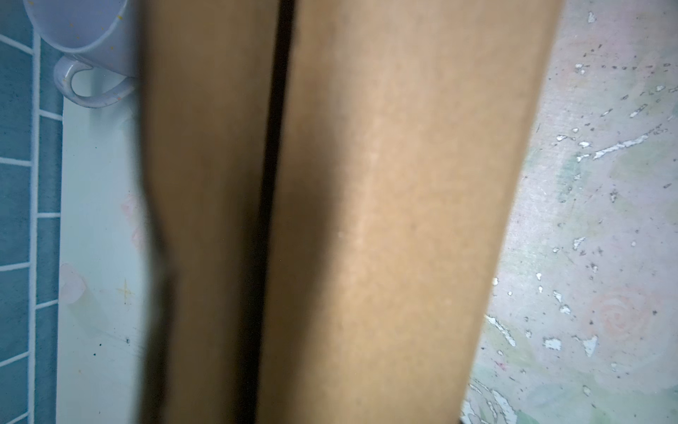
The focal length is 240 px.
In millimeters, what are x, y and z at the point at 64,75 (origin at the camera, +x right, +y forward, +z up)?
(-214, 190, 114)

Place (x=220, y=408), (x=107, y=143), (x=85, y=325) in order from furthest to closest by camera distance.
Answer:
(x=85, y=325) → (x=107, y=143) → (x=220, y=408)

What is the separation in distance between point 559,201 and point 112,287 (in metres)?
0.474

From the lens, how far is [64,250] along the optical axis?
317mm

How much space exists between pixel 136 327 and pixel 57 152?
23.4 centimetres

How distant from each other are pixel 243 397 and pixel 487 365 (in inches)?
8.76

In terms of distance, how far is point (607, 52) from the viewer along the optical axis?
16.9 centimetres

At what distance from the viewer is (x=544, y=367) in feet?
0.641

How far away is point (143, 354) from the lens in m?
0.298

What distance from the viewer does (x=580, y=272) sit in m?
0.184

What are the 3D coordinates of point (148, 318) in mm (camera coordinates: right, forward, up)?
(-223, 290, -104)

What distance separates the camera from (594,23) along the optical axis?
0.555ft

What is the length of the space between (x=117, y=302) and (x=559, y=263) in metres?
0.467

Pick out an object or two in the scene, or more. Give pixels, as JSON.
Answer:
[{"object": "box", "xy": [385, 220]}]

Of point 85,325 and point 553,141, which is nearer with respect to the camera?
point 553,141

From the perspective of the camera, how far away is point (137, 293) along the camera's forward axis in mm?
289

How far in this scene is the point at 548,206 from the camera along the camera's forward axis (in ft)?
0.608

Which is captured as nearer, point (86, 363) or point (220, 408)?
point (220, 408)
